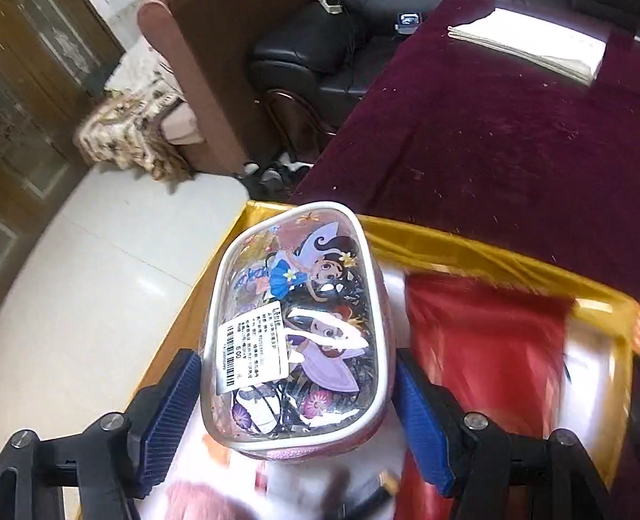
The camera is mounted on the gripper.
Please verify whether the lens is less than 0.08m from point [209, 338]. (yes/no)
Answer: no
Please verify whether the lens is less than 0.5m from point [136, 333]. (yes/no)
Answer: no
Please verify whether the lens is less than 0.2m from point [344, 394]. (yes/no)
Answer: yes
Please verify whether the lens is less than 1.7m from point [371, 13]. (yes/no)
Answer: yes
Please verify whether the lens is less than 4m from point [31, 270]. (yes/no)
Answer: yes
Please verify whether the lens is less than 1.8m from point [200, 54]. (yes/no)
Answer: yes
